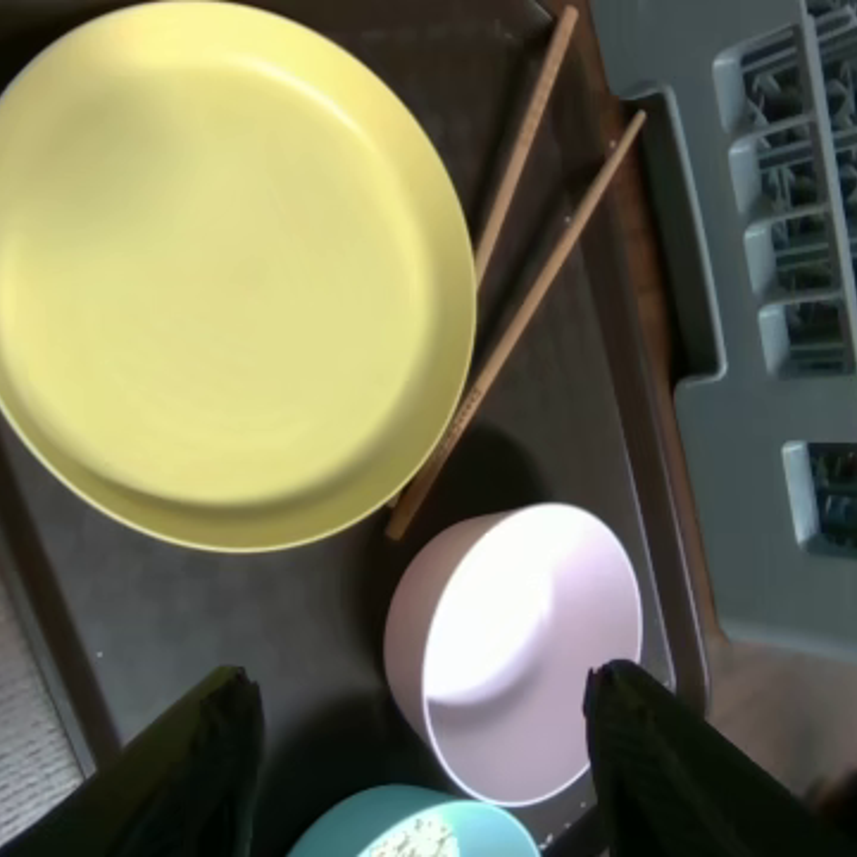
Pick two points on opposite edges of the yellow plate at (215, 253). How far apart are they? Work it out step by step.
True size ≈ 18.5 cm
Edges: (17, 77), (412, 473)
Size in pixels = sqrt((412 - 17)^2 + (473 - 77)^2) = 559 px
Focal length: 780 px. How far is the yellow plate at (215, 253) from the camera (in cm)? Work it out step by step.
Depth = focal length * true size / size in pixels = 780 * 18.5 / 559 = 25.8 cm
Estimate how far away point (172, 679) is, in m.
0.271
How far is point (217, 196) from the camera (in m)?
0.276
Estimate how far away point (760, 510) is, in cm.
41.1
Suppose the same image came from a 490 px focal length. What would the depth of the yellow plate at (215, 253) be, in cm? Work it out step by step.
Depth = focal length * true size / size in pixels = 490 * 18.5 / 559 = 16.2 cm
